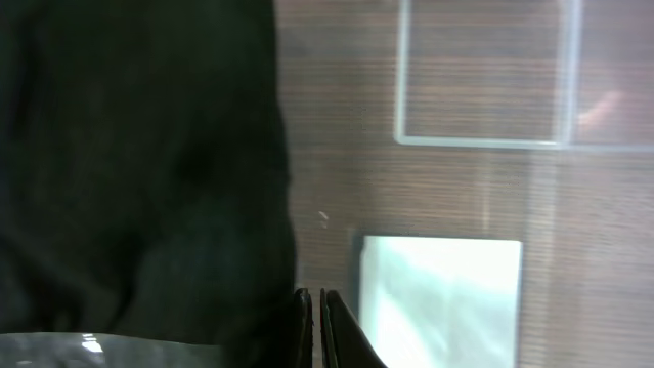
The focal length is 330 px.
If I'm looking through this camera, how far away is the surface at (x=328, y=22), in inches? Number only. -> 5.8
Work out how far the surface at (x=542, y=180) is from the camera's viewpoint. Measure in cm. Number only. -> 14.2
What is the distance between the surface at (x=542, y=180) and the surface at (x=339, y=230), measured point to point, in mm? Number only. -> 90
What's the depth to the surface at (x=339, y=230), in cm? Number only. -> 15.0
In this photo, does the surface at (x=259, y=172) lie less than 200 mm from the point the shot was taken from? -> Yes.
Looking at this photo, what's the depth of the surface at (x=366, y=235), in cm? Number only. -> 14.9
